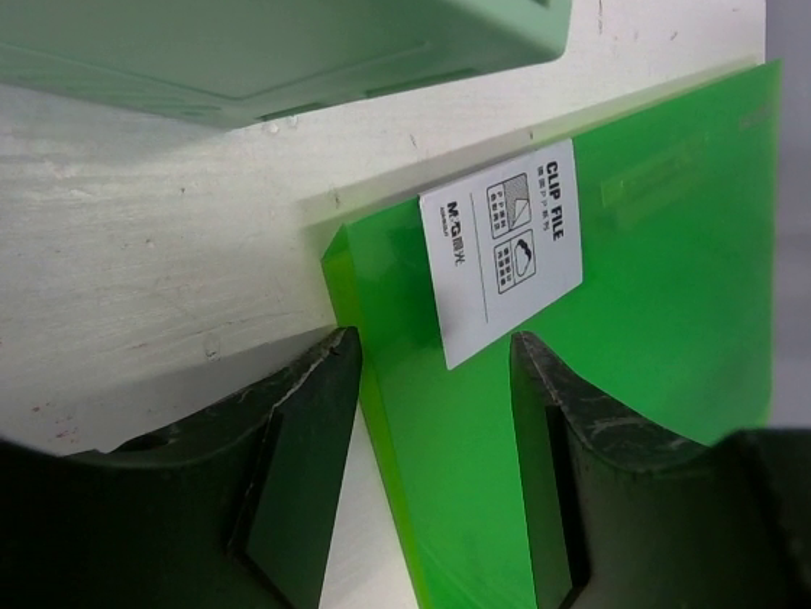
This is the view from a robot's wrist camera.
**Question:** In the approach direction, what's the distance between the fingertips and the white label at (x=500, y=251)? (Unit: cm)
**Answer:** 3.4cm

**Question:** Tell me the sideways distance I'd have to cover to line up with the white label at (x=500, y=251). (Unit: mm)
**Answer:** 20mm right

